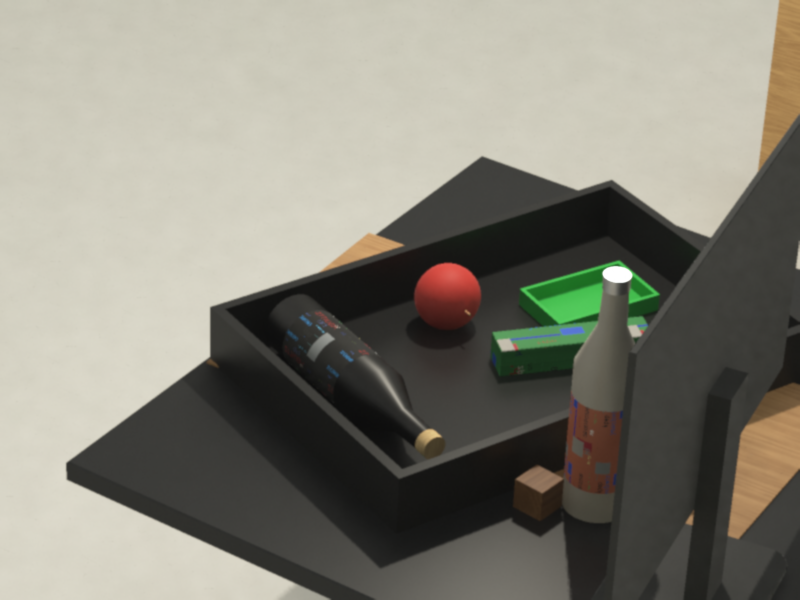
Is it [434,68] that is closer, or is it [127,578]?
[127,578]

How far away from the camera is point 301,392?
10.446 feet

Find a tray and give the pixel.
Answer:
(582,297)

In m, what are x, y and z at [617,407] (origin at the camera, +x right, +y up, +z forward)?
(0.235, -0.116, 3.032)

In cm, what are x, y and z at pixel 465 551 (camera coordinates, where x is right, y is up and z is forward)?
(7.1, -27.4, 306.5)

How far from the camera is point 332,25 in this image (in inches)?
217.08

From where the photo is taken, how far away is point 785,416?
3.305 meters

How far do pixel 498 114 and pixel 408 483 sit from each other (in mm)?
2250

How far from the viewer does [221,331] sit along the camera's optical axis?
331.3 centimetres

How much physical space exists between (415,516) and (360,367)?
21.7cm

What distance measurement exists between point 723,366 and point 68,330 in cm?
189.1

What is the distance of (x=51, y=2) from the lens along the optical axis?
554.9 centimetres

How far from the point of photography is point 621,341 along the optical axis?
3.009 metres

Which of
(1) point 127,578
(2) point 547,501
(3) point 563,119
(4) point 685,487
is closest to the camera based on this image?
(4) point 685,487

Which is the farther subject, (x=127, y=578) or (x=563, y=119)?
(x=563, y=119)

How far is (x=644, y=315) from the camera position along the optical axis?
347.8 centimetres

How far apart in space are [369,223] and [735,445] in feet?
6.685

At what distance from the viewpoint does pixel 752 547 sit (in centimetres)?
307.1
